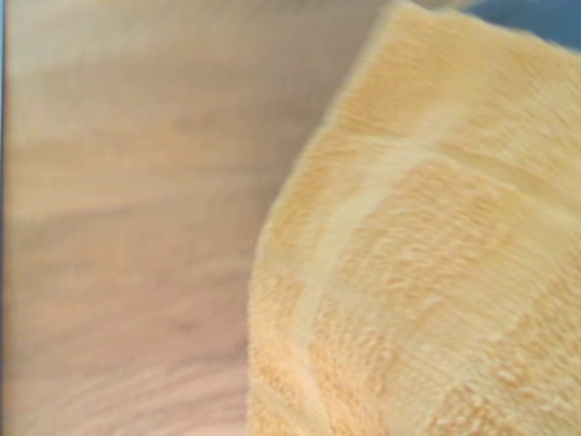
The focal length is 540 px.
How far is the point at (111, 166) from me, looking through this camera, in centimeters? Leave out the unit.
35.0

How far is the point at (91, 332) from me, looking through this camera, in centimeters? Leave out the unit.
33.8

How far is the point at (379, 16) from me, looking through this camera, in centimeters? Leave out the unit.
32.2

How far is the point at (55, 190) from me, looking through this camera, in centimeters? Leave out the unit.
35.7

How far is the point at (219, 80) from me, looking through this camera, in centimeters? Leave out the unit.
34.1

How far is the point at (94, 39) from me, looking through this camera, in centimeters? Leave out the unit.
36.4

